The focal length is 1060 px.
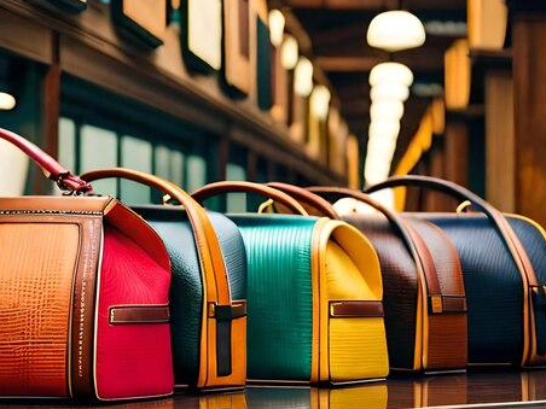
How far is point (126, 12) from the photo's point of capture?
259cm

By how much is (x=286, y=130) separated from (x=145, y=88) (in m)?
2.59

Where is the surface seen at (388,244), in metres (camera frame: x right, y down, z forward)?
(0.21, 0.07, 1.93)

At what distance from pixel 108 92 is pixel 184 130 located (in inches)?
29.4

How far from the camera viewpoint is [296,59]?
217 inches

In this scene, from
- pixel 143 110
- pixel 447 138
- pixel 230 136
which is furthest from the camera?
pixel 447 138

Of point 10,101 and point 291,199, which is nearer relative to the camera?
point 291,199

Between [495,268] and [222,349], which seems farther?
[495,268]

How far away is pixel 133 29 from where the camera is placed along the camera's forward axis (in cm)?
270

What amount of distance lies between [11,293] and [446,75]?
18.9 feet

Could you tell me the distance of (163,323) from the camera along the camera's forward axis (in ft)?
4.83

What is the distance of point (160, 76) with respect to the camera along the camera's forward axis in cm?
301

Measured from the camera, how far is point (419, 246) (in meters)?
1.92

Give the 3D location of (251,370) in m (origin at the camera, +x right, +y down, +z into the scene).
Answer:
(-0.03, 0.27, 1.73)

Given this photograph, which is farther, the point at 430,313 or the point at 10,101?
the point at 10,101

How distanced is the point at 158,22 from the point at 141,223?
149 cm

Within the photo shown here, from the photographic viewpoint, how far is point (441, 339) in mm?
1927

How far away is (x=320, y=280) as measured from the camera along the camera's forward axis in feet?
5.55

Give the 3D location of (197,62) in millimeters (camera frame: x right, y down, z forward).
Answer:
(-228, -430, 3186)

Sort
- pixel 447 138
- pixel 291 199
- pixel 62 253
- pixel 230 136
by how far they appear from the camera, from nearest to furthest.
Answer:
pixel 62 253
pixel 291 199
pixel 230 136
pixel 447 138

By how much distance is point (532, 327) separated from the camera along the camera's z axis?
6.64ft

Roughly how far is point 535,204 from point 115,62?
7.67 feet

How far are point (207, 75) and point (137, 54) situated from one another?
612 millimetres
